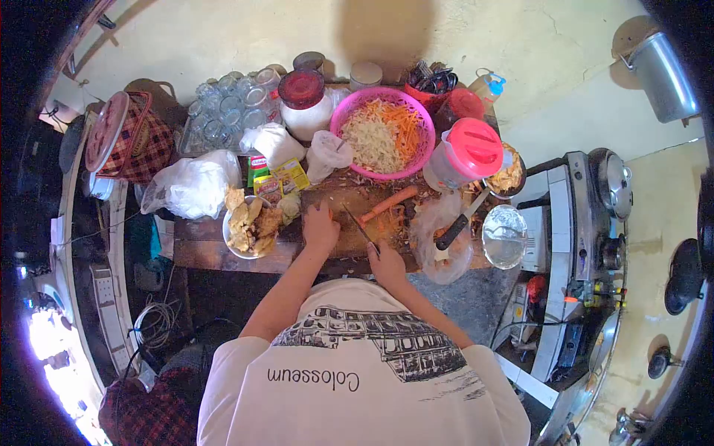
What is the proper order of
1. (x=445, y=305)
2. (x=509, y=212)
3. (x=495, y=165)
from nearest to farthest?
(x=495, y=165)
(x=509, y=212)
(x=445, y=305)

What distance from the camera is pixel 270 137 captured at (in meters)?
0.46

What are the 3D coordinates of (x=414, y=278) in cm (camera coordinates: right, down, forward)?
(28.0, 31.7, 129.6)

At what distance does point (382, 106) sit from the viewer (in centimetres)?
56.7

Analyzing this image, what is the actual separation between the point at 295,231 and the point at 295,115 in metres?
0.29

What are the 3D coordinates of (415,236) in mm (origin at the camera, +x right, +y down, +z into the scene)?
(124, 31, 574)

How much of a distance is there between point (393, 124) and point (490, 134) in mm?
265

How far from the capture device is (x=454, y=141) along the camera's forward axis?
39.7 cm

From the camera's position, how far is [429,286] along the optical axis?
1311mm

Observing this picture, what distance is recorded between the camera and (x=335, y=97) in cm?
51.1

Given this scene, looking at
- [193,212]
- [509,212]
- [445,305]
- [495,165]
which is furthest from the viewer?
[445,305]

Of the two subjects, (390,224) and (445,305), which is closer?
(390,224)

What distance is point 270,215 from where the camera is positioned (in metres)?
0.50

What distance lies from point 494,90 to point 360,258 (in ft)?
1.98

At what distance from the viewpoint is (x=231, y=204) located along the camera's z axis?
0.50 m

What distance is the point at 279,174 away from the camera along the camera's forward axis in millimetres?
557

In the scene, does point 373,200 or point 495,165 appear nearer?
point 495,165

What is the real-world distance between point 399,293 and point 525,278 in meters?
1.39

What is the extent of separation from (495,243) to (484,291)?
0.92 m

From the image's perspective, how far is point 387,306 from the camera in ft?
1.27

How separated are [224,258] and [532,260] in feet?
5.62

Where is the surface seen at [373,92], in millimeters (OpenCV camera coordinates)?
(19, -359, 550)
